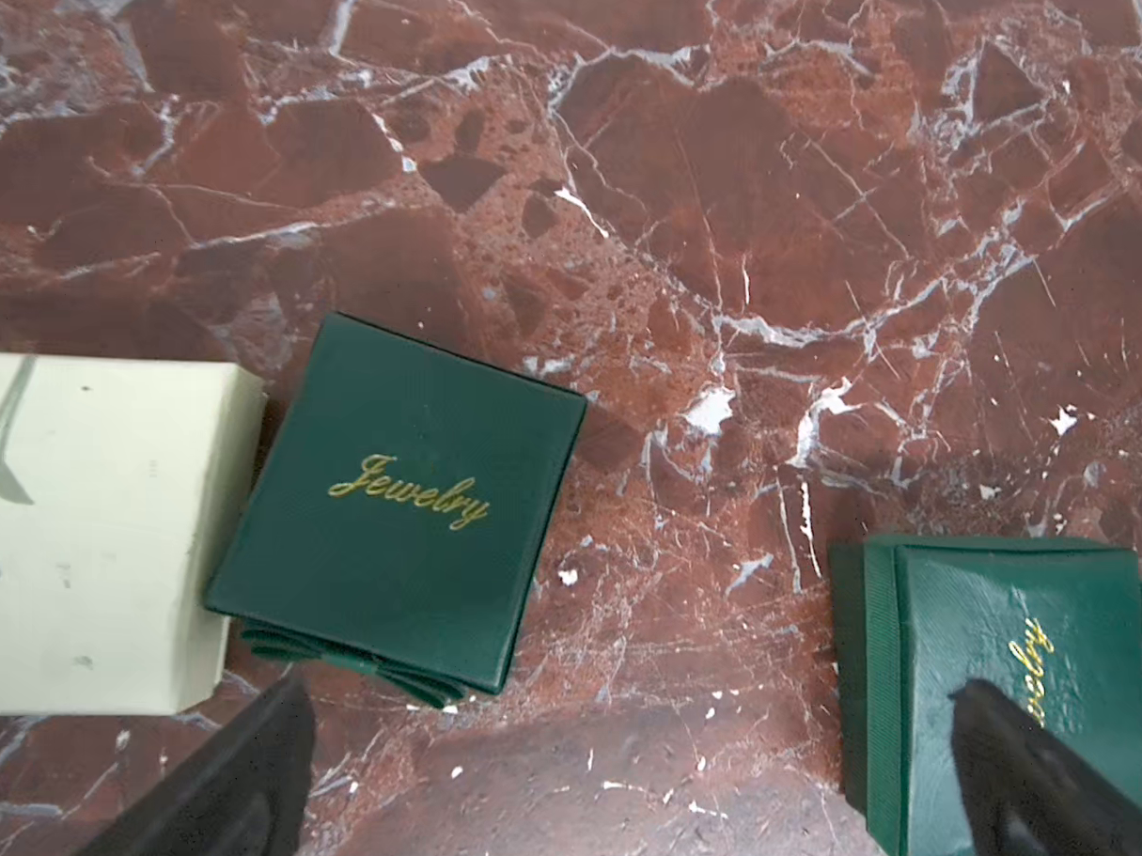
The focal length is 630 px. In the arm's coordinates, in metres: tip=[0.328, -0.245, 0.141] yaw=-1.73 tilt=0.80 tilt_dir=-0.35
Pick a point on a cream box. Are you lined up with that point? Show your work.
Cream box: at (24, 532)
Where the gripper would land, going straight down: (564, 638)
Error right in the image ~ -0.144 m
Error up in the image ~ 0.028 m
Image right, in the arm's axes = (cos(yaw), sin(yaw)) = (cos(-1.73), sin(-1.73)) = (-0.159, -0.987)
Image up, in the arm's axes = (-sin(yaw), cos(yaw)) = (0.987, -0.159)
Move = error right * image right + error up * image up = -0.144 * (-0.159, -0.987) + 0.028 * (0.987, -0.159) = (0.051, 0.138) m
New position = tip + move = (0.328, -0.245) + (0.051, 0.138) = (0.379, -0.107) m
Distance to move = sqrt(0.051**2 + 0.138**2) = 0.147 m
Lined up (within 0.02 m)? 0.147 >= 0.02, so no
